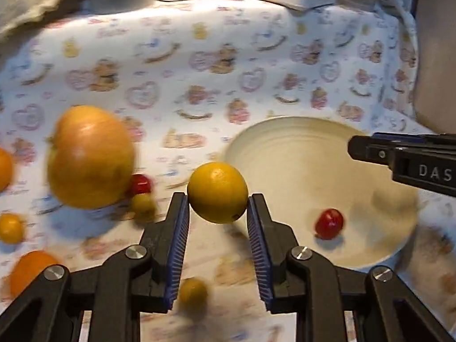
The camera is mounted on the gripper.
If someone said the yellow fruit at x=217, y=191 is farther from the camera than the small red fruit at x=330, y=223, would they be wrong or right?
[A] wrong
[B] right
[A] wrong
Pushing the small red fruit at x=330, y=223 leftward: does that bring it nearer the image centre?
[A] yes
[B] no
[A] yes
Ignoring the half of the frame that the small red fruit at x=330, y=223 is in, which half remains to look at, left or right?
[A] left
[B] right
[A] left
A rope from the camera is just long enough to reach the yellow fruit at x=217, y=191. Would it reach the large yellow-orange fruit at x=91, y=155 too?
[A] yes
[B] no
[B] no
If a label said the yellow fruit at x=217, y=191 is shorter than the large yellow-orange fruit at x=91, y=155, would the label be inaccurate?
[A] yes
[B] no
[B] no
Which side of the image centre has room free of the large yellow-orange fruit at x=91, y=155, left or right?
[A] left
[B] right
[B] right
